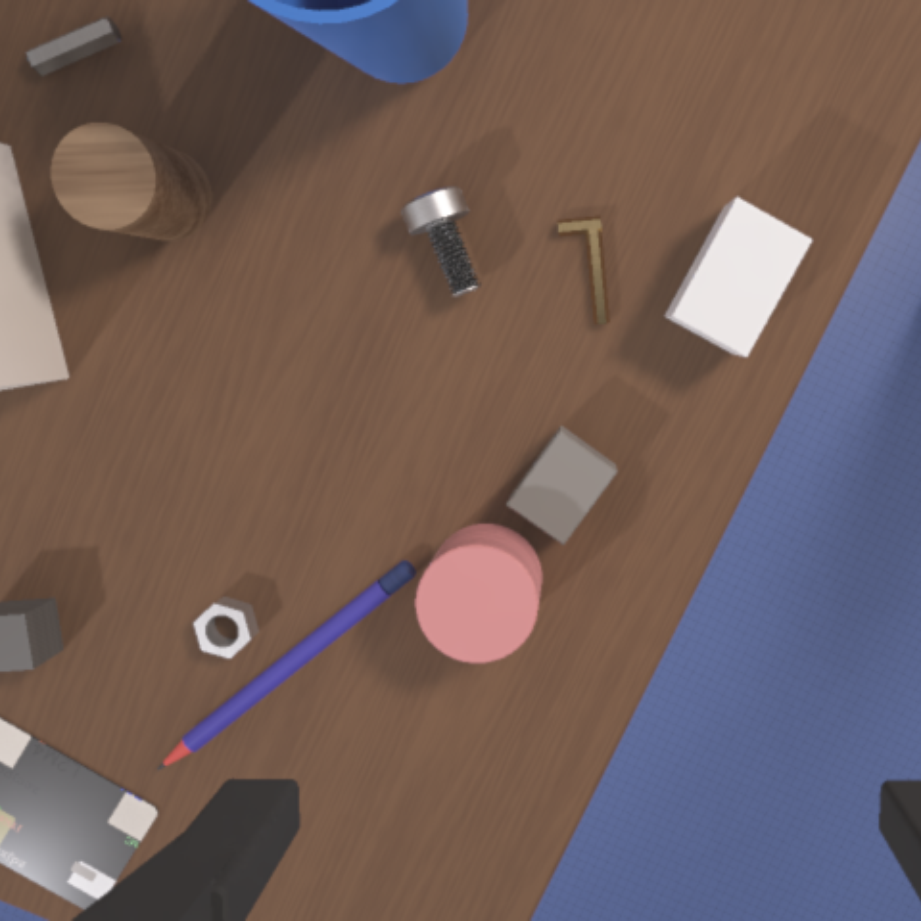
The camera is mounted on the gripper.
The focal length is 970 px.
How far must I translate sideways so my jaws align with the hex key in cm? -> right 0.1
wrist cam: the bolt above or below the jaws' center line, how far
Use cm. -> up 10.0
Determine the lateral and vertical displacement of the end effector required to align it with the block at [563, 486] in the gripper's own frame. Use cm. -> left 1.0 / up 1.0
